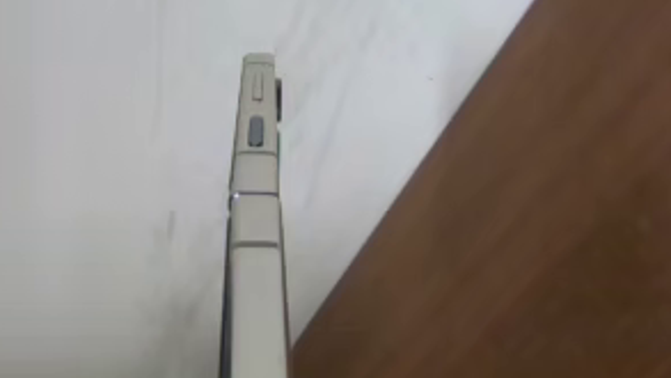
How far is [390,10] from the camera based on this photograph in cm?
46.6

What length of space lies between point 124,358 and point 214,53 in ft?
1.235

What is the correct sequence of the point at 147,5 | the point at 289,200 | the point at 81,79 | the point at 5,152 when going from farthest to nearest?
the point at 289,200 → the point at 5,152 → the point at 81,79 → the point at 147,5

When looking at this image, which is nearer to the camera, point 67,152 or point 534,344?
point 534,344

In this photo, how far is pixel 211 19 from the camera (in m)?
0.444

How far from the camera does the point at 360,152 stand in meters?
0.561

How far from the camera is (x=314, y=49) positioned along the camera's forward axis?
1.566 feet

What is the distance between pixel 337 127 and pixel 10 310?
0.329 metres

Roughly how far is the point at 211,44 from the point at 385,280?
252 millimetres

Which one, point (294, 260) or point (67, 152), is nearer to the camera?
point (67, 152)

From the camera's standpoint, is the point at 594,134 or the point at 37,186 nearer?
the point at 594,134

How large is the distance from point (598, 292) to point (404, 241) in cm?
20.0

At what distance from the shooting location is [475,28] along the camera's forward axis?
0.493 m

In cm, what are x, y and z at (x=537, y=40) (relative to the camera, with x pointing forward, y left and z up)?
(47.9, -12.6, 9.4)

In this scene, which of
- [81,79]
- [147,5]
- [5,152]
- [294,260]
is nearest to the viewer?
[147,5]

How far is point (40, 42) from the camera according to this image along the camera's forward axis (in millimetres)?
430

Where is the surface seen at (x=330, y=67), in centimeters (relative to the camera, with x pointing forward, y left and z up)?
(49.2, 0.4, 8.0)

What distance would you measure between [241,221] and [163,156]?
1.423 feet

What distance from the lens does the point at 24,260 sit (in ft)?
1.882

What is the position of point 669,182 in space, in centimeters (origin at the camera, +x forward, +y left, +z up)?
(38.0, -16.3, 0.4)

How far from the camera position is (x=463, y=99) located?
0.542 metres

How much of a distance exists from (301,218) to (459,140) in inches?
5.72

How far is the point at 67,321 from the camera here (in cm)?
64.7
